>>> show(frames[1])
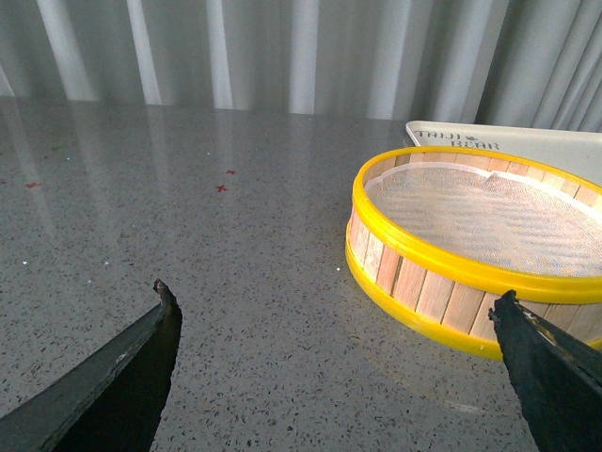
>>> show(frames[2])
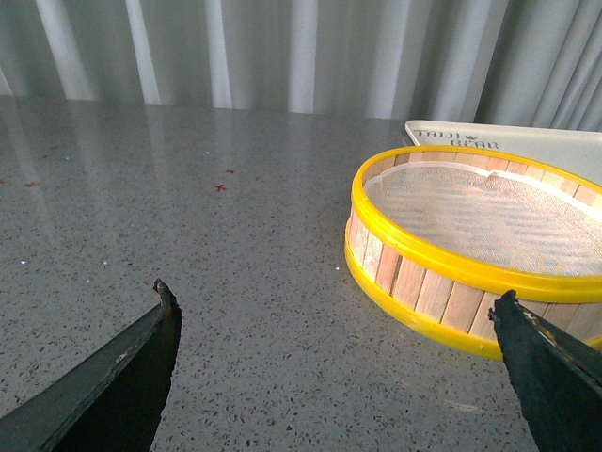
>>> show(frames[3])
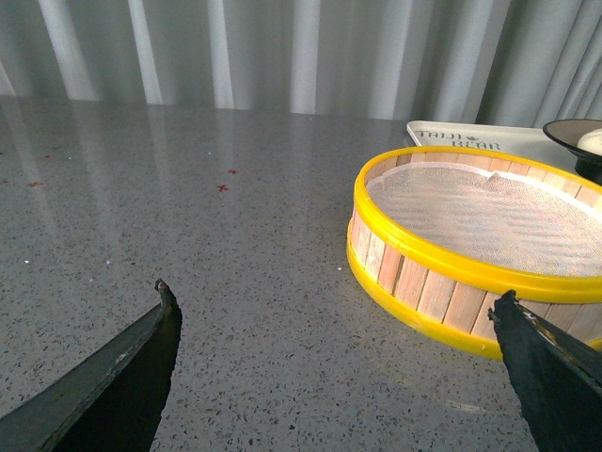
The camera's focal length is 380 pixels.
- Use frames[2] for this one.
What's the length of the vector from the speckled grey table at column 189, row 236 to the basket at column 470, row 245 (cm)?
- 24.5 cm.
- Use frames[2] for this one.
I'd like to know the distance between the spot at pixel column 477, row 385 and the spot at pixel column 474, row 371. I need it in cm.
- 1.0 cm.
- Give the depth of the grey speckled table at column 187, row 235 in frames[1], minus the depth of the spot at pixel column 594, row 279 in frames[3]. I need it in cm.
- 13.2 cm.
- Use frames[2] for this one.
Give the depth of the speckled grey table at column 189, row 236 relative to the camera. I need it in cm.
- 34.5 cm.
